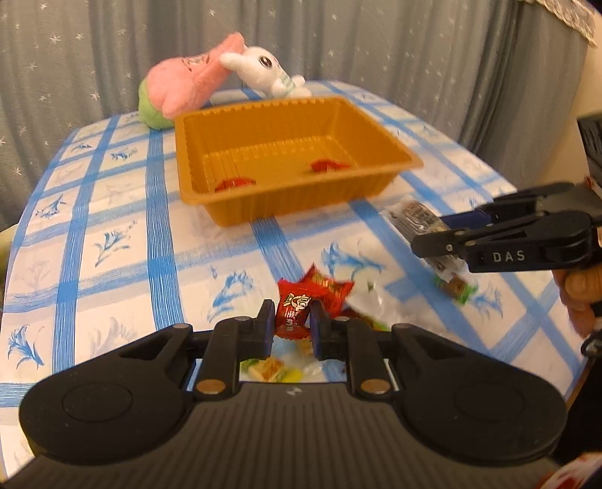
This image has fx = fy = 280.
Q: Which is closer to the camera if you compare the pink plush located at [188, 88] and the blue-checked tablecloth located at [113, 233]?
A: The blue-checked tablecloth
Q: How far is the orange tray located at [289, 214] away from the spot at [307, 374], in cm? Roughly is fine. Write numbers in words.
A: Eighteen centimetres
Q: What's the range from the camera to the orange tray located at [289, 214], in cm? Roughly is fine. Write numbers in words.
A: Thirty-two centimetres
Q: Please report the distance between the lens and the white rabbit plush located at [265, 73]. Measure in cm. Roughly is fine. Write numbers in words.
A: Forty-five centimetres
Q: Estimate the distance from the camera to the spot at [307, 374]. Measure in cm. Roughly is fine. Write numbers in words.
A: Nineteen centimetres
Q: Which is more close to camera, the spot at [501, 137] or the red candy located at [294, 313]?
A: The red candy located at [294, 313]
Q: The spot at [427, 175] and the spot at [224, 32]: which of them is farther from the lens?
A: The spot at [224, 32]
